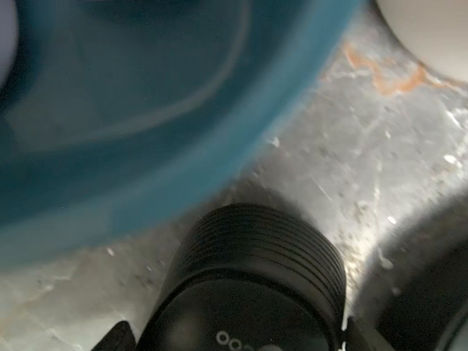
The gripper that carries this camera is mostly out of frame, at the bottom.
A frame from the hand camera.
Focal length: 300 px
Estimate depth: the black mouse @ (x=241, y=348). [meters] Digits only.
0.086
